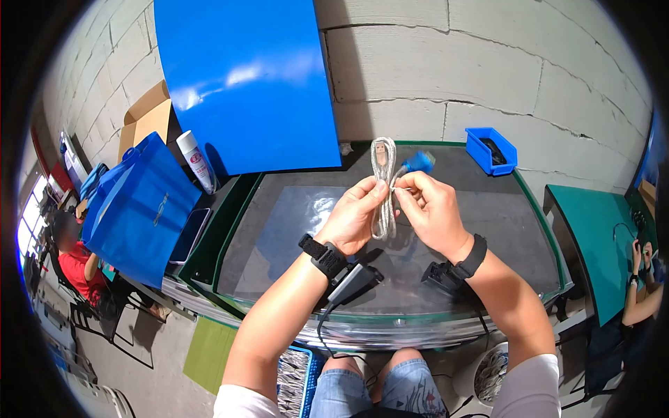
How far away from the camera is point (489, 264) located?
0.23 meters

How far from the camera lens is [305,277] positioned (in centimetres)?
25.8

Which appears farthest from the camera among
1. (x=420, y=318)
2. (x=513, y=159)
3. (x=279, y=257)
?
(x=513, y=159)

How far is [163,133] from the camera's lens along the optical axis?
0.44 m

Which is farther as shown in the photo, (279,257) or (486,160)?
(486,160)

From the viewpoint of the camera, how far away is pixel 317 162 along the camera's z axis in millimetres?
491

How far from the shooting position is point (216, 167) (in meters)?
0.55

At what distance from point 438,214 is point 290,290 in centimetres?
20.4

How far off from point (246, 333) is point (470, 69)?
717 mm

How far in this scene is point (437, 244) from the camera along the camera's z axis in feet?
0.81

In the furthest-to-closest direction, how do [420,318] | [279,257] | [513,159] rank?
[513,159] > [279,257] > [420,318]

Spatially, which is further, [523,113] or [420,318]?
[523,113]

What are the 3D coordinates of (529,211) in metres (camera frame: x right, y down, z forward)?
(0.422, 0.002, 0.358)

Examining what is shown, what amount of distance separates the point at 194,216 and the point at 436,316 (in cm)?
61.9

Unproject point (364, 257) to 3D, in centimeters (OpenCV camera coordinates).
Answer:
(3.1, 7.8, 35.2)

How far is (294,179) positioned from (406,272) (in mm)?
357

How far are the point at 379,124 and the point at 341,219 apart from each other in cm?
39.6

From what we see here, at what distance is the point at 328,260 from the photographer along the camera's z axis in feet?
0.85

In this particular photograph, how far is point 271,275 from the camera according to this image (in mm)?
352

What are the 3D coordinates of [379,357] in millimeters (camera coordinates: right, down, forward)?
(164, 721, 869)

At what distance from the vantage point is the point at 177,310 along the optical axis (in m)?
1.16

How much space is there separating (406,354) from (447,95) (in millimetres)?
760
